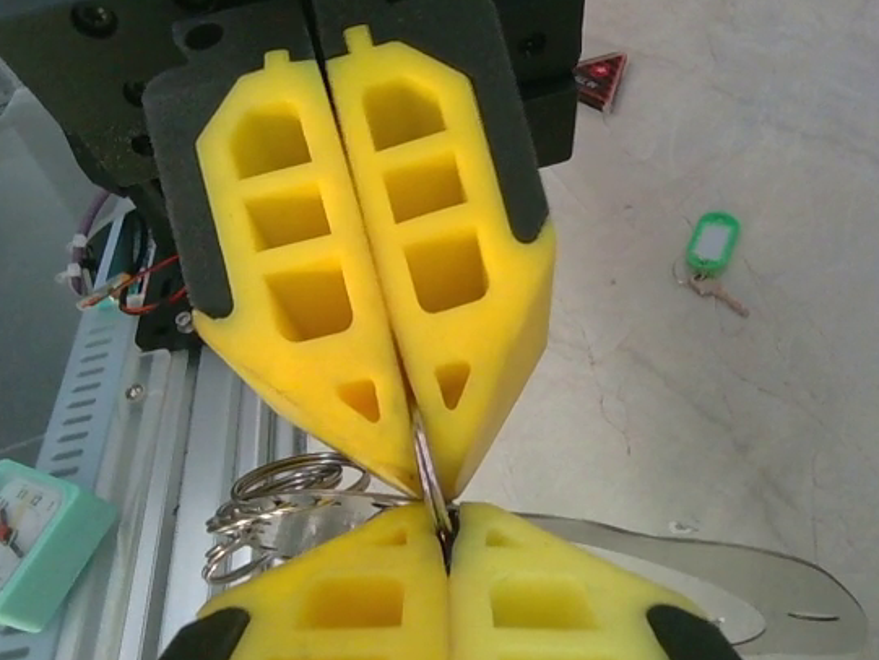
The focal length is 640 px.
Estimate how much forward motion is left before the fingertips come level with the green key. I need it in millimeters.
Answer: ~264 mm
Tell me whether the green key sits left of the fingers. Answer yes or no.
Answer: no
